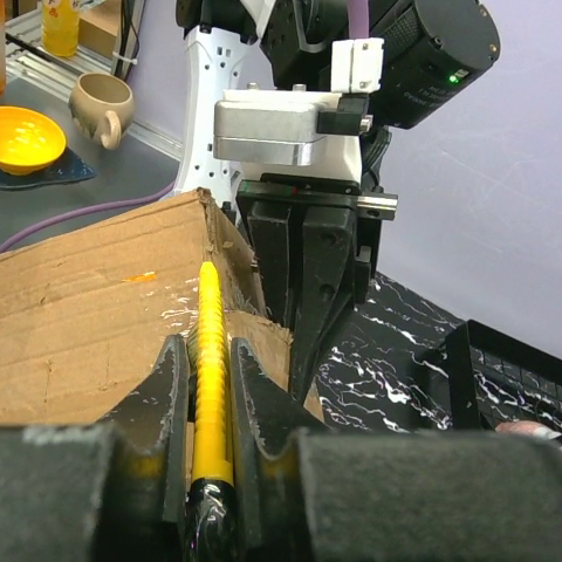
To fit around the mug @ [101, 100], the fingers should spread 0.10 m.
